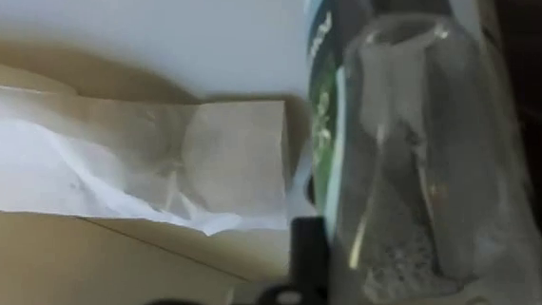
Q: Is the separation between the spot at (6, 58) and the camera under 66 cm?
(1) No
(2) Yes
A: 2
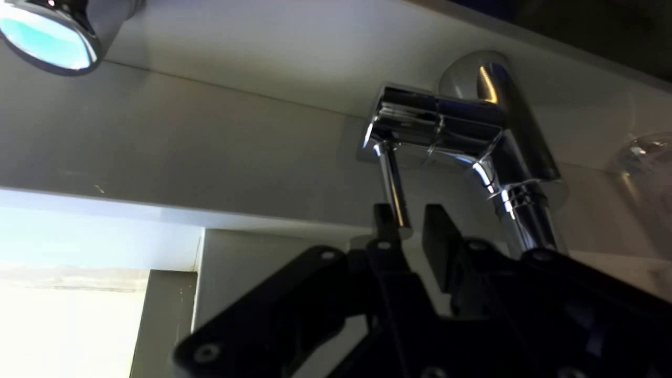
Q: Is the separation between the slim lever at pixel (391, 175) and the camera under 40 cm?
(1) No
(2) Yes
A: 2
